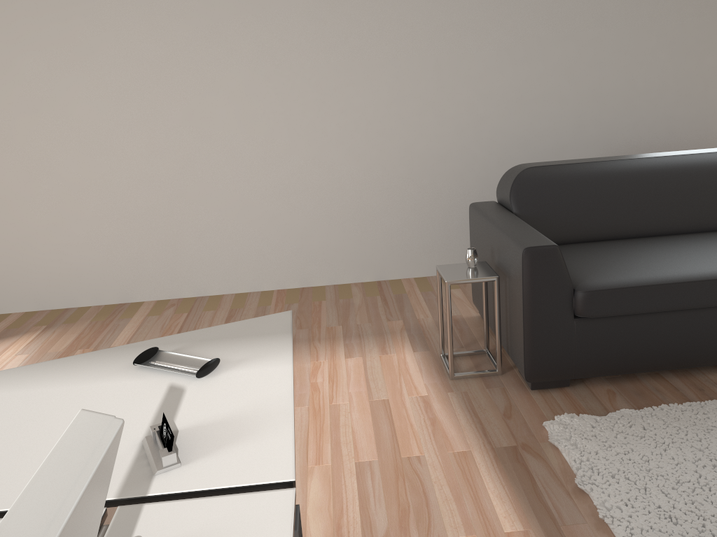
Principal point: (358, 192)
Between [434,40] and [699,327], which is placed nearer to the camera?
[699,327]

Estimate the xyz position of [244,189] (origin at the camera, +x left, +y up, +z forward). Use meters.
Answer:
(0.74, 0.02, 3.99)

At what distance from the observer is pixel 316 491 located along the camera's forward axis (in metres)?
2.10

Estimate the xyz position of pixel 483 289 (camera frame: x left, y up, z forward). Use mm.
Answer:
(-593, -460, 2926)

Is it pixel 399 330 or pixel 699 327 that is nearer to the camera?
pixel 699 327

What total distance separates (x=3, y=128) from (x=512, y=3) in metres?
3.27

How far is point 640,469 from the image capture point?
6.71 feet

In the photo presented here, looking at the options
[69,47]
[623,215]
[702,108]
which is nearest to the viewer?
[623,215]

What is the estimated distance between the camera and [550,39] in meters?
3.93

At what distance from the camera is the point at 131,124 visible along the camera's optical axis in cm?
386

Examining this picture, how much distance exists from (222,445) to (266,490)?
160 mm

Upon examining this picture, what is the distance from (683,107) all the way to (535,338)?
2.39m

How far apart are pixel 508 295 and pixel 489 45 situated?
184cm

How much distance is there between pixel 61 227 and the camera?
3.96 meters

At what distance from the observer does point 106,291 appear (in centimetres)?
405

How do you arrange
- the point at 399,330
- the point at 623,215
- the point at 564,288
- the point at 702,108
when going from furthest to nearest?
the point at 702,108, the point at 399,330, the point at 623,215, the point at 564,288

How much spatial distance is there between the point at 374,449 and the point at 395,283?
6.00 feet

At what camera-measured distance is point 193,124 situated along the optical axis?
3888mm

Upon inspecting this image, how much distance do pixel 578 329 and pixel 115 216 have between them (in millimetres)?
2880

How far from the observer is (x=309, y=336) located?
11.0 feet

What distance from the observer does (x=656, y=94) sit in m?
4.05

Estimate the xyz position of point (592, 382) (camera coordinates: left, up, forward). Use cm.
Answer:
(-102, -82, 267)

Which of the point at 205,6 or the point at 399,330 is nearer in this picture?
the point at 399,330
